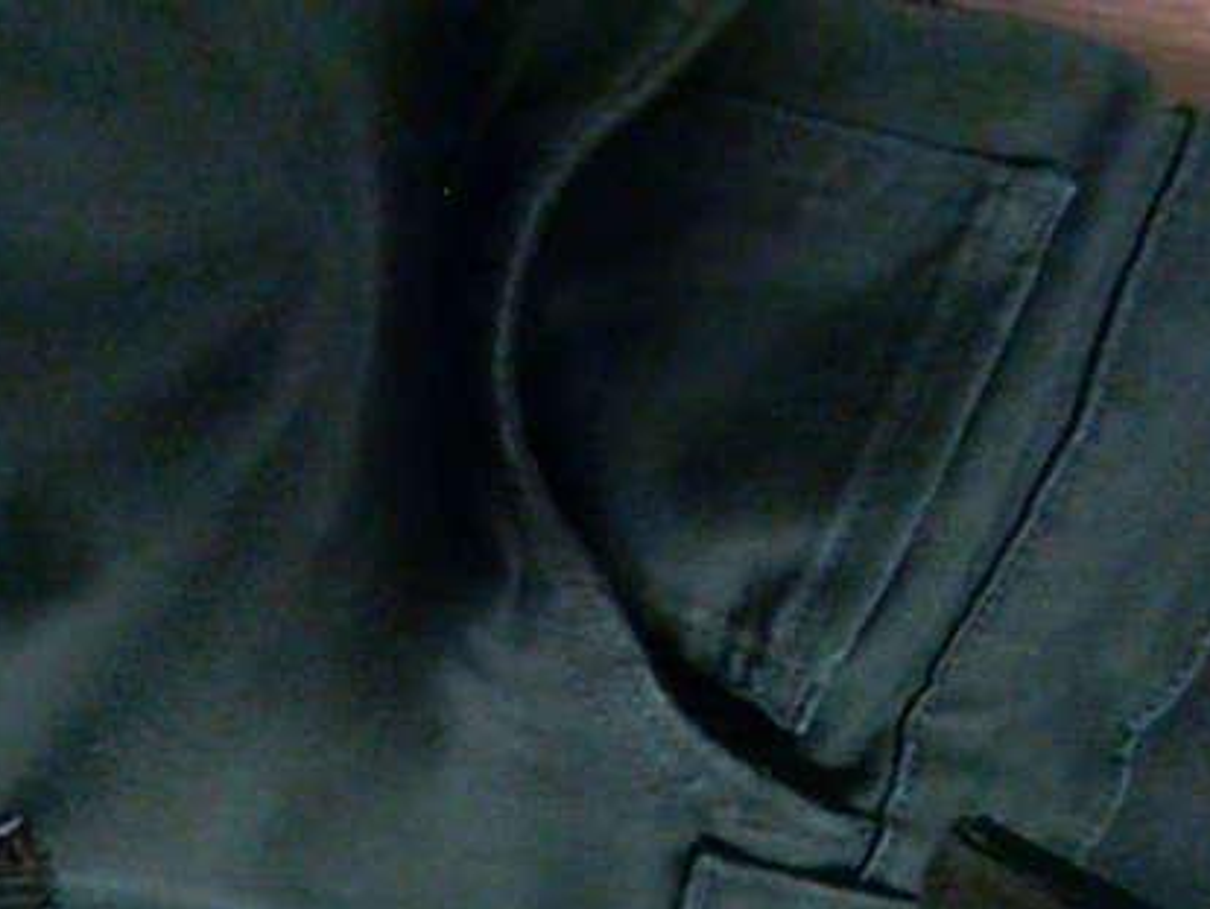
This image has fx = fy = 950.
Q: Direction check: does moving the dark fabric at [428, 457] to the pocket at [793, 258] mean going left or right in the image?
A: Right.
Q: Is the pocket wider than what fits between fingers that open to 3.5 cm?
A: Yes.
Q: in the picture, is the dark fabric at [428, 457] down or up relative to the pocket?
A: Down.
